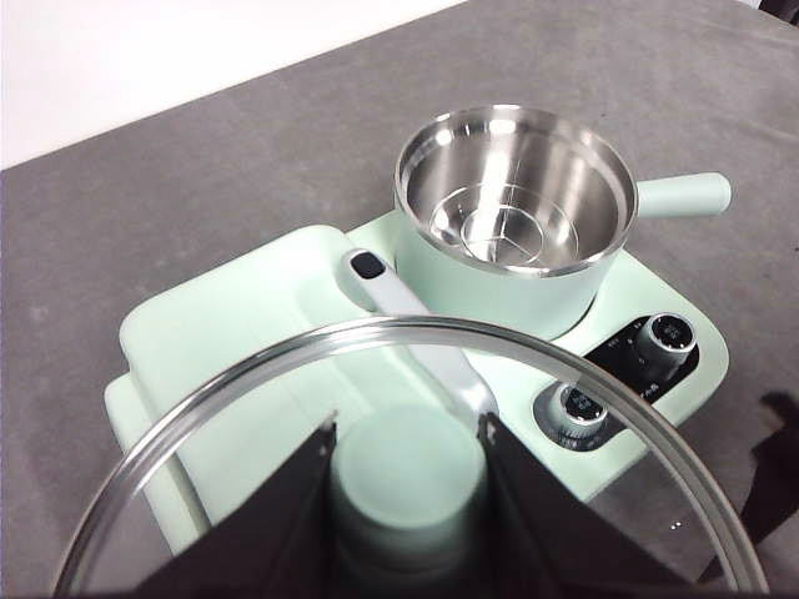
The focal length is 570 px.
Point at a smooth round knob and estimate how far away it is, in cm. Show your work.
Pixel: (667, 337)
Opposite edges: (644, 362), (686, 321)
Size in pixels = √((686 - 644)² + (362 - 321)²) = 59 px
Physical size ≈ 4.1 cm
Depth = focal length × physical size / size in pixels = 570 × 4.1 / 59 = 39.6 cm
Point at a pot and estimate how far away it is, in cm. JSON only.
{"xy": [519, 205], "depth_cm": 44.0}
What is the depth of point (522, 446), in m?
0.103
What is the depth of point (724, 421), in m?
0.428
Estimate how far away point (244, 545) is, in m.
0.076
